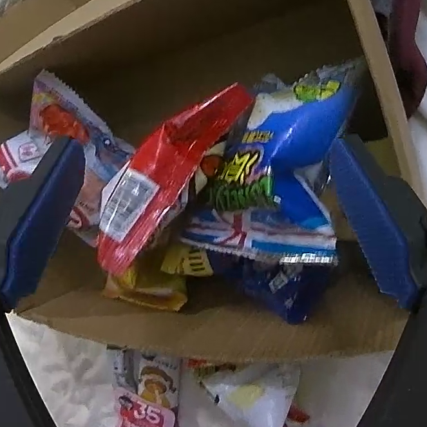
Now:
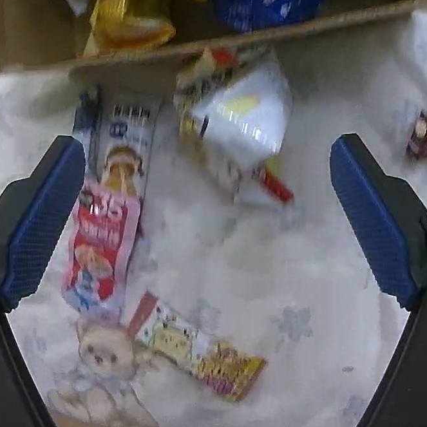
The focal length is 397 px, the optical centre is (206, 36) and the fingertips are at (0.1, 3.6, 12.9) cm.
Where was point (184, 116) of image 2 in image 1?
[200, 383]
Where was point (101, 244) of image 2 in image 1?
out of view
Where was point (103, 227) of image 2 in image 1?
[143, 426]
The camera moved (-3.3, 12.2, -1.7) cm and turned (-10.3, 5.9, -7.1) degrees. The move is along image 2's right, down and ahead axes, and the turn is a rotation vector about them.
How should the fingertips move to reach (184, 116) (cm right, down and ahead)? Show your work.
In image 1: (200, 383)
Lens distortion: too large to triangulate
Depth ≈ 21.2 cm
Right of the camera = (x - centre x) × depth / focal length = (184 - 206) × 21.2 / 397 = -1.2 cm
Down from the camera = (y - centre y) × depth / focal length = (116 - 36) × 21.2 / 397 = 4.3 cm
From the fingertips = (right, down, depth) - fingertips = (-1.2, 4.3, 21.2) - (0.1, 3.6, 12.9) = (-1.3, 0.7, 8.3) cm
Between the fingers? no
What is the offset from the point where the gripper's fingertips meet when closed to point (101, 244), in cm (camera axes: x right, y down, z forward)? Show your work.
In image 1: out of view, so can't triangulate
Depth ≈ 24.7 cm
Right of the camera ≈ -7.5 cm
Down from the camera ≈ 14.7 cm
From the fingertips = (right, down, depth) - fingertips = (-7.5, 14.7, 24.7) - (0.1, 3.6, 12.9) = (-7.6, 11.1, 11.8) cm
Between the fingers? no
